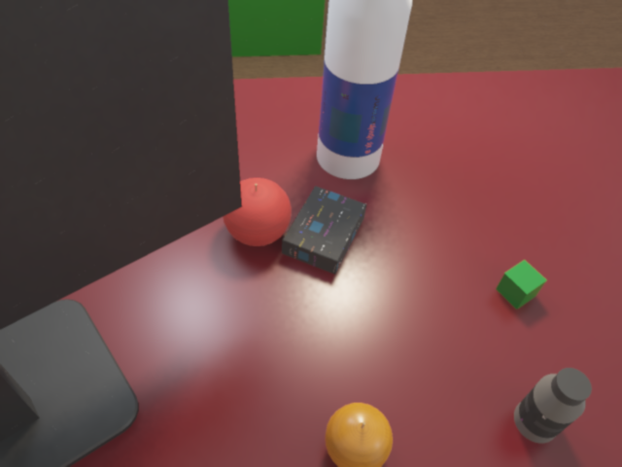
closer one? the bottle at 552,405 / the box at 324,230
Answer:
bottle
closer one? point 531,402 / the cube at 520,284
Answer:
point 531,402
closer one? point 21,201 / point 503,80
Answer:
point 21,201
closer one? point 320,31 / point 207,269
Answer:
point 207,269
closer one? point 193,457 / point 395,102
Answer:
point 193,457
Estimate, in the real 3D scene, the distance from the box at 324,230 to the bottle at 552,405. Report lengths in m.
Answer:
0.302
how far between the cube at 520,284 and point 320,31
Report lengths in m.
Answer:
1.709
